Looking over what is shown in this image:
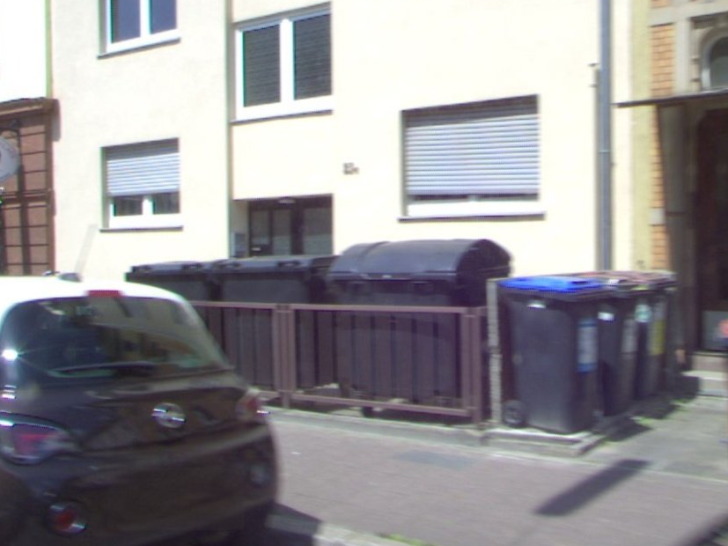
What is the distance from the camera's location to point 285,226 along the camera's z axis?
12795mm

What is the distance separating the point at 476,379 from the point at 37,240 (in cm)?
1124

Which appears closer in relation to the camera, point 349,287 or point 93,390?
point 93,390

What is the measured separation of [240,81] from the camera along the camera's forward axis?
12880mm

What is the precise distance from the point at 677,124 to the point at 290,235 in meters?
6.06

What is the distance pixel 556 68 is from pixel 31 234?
1028cm

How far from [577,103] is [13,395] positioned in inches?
278

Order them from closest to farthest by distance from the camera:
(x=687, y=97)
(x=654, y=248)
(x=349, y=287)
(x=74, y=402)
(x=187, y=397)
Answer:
(x=74, y=402) < (x=187, y=397) < (x=349, y=287) < (x=687, y=97) < (x=654, y=248)

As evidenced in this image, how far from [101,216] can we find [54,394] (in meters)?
11.5

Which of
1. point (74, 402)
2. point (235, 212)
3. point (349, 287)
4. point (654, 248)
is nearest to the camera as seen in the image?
point (74, 402)

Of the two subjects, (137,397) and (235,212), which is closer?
(137,397)

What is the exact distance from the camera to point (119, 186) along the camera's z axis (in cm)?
1461

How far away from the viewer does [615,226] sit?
8.98 meters

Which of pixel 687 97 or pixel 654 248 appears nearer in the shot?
pixel 687 97

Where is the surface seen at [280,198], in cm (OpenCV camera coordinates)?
(-117, -103, 1264)

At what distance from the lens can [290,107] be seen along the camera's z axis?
1223cm

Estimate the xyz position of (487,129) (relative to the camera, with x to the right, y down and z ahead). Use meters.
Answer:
(1.47, -1.63, 10.08)

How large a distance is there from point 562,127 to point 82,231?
8985mm

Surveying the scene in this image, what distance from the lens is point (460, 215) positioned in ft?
33.5

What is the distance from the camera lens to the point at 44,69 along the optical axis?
50.7 ft

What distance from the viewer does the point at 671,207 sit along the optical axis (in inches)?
327

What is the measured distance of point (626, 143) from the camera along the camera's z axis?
8858mm

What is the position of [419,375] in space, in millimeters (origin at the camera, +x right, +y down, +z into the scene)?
(461, 800, 7004)
